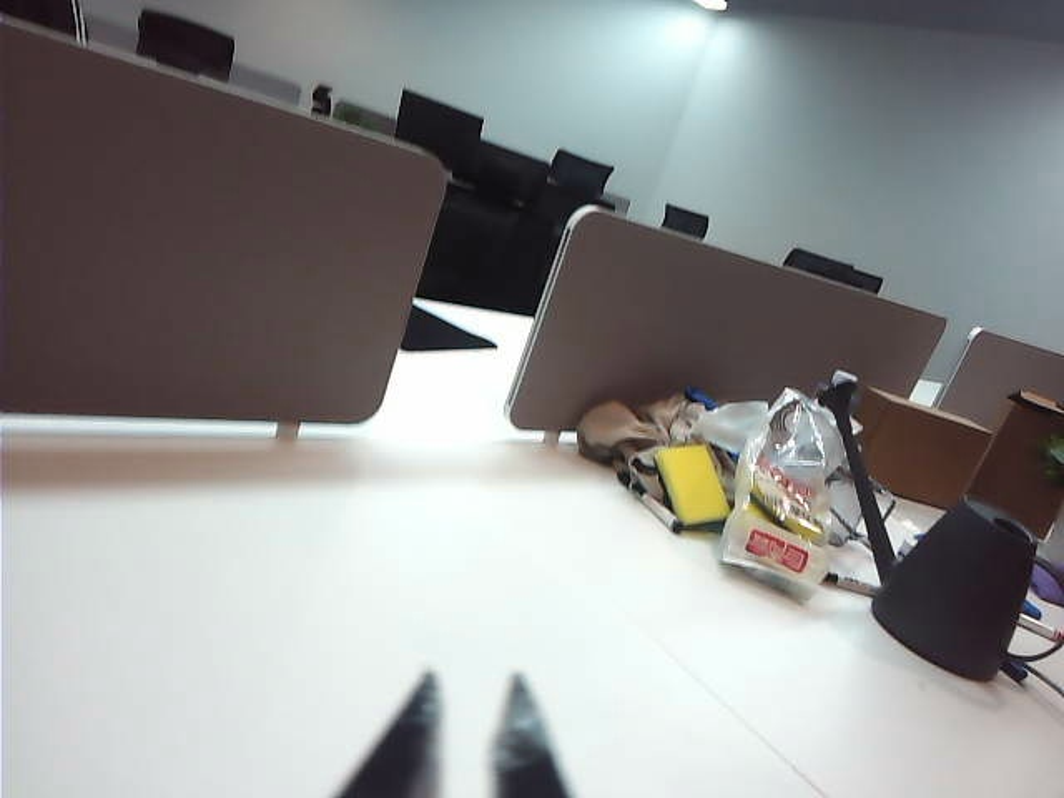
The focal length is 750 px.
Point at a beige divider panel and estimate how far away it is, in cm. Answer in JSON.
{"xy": [201, 250], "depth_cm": 69.0}
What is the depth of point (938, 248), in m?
3.543
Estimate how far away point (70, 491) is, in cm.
62.5
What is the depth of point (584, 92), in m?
4.434
